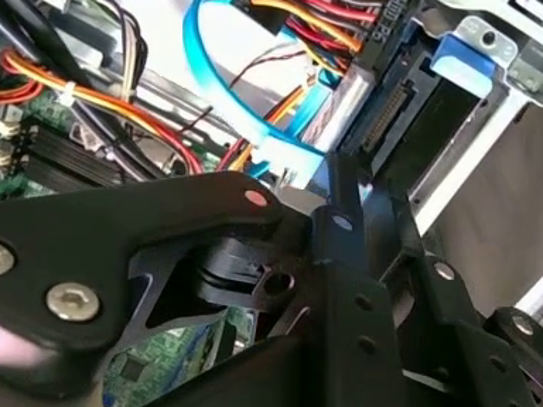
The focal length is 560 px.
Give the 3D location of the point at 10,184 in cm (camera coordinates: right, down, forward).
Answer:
(-15.8, -1.1, 35.3)

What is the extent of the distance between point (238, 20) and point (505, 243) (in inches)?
7.03

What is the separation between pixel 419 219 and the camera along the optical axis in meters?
0.172

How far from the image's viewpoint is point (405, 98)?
0.159 m

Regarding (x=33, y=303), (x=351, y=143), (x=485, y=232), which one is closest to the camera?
(x=33, y=303)

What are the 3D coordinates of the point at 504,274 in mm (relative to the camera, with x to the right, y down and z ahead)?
(98, 30, 226)

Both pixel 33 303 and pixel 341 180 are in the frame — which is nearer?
pixel 33 303

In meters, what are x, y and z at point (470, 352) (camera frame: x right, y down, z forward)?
(0.033, 0.025, 0.090)

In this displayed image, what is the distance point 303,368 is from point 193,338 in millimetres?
320

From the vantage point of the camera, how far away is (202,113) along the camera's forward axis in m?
0.326

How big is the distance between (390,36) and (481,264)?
15.9 centimetres

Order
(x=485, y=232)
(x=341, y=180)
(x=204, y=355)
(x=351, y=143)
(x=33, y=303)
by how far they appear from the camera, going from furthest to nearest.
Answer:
1. (x=204, y=355)
2. (x=485, y=232)
3. (x=351, y=143)
4. (x=341, y=180)
5. (x=33, y=303)

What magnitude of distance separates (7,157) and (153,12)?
0.116 m

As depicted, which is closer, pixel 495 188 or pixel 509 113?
pixel 509 113

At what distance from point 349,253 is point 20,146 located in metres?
0.270

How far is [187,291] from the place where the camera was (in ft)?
0.364

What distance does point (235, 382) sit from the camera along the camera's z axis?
3.01 inches

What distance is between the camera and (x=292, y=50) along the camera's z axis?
1.009 feet

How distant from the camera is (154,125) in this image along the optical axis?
0.241m

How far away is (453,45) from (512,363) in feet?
0.283

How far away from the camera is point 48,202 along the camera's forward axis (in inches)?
3.46

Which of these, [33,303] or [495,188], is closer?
[33,303]

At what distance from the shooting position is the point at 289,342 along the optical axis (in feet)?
0.288
